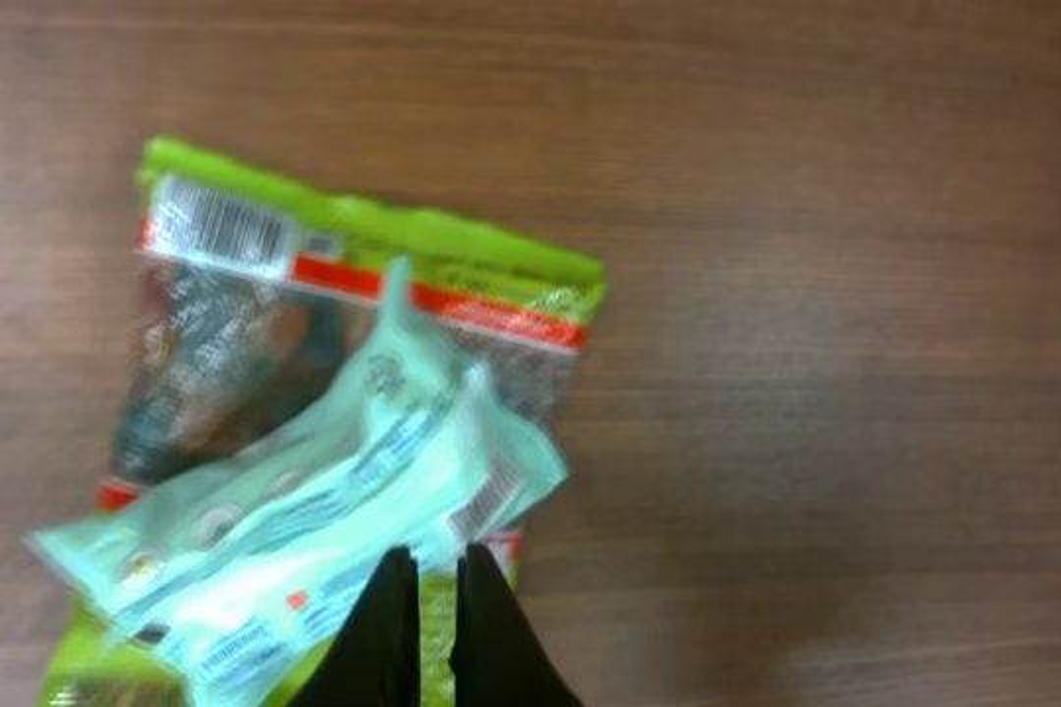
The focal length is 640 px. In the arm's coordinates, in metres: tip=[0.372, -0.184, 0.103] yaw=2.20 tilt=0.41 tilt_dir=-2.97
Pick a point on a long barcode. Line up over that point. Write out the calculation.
Long barcode: at (503, 484)
Where the gripper would land: (392, 481)
Offset right in the image ≈ 0.028 m
Offset up in the image ≈ -0.003 m
Image right, in the arm's axes = (cos(yaw), sin(yaw)) = (cos(2.20), sin(2.20)) = (-0.589, 0.808)
Image up, in the arm's axes = (-sin(yaw), cos(yaw)) = (-0.808, -0.589)
Move = offset right · image right + offset up · image up = 0.028 · (-0.589, 0.808) + (-0.003) · (-0.808, -0.589) = (-0.014, 0.024) m
Target = tip + move = (0.372, -0.184) + (-0.014, 0.024) = (0.358, -0.160) m
Distance to move = √((-0.014)² + 0.024²) = 0.028 m
Lined up to begin with (within 0.02 m)? 0.028 ≥ 0.02, so no
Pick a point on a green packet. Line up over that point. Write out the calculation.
Green packet: at (268, 252)
Where the gripper would land: (392, 481)
Offset right in the image ≈ -0.032 m
Offset up in the image ≈ 0.055 m
Image right, in the arm's axes = (cos(yaw), sin(yaw)) = (cos(2.20), sin(2.20)) = (-0.589, 0.808)
Image up, in the arm's axes = (-sin(yaw), cos(yaw)) = (-0.808, -0.589)
Move = offset right · image right + offset up · image up = -0.032 · (-0.589, 0.808) + 0.055 · (-0.808, -0.589) = (-0.026, -0.058) m
Target = tip + move = (0.372, -0.184) + (-0.026, -0.058) = (0.346, -0.242) m
Distance to move = √((-0.026)² + (-0.058)²) = 0.064 m
Lined up to begin with (within 0.02 m)? 0.064 ≥ 0.02, so no
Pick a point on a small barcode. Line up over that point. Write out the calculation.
Small barcode: at (215, 228)
Where the gripper would land: (392, 481)
Offset right in the image ≈ -0.047 m
Offset up in the image ≈ 0.063 m
Image right, in the arm's axes = (cos(yaw), sin(yaw)) = (cos(2.20), sin(2.20)) = (-0.589, 0.808)
Image up, in the arm's axes = (-sin(yaw), cos(yaw)) = (-0.808, -0.589)
Move = offset right · image right + offset up · image up = -0.047 · (-0.589, 0.808) + 0.063 · (-0.808, -0.589) = (-0.023, -0.075) m
Target = tip + move = (0.372, -0.184) + (-0.023, -0.075) = (0.349, -0.259) m
Distance to move = √((-0.023)² + (-0.075)²) = 0.078 m
Lined up to begin with (within 0.02 m)? 0.078 ≥ 0.02, so no
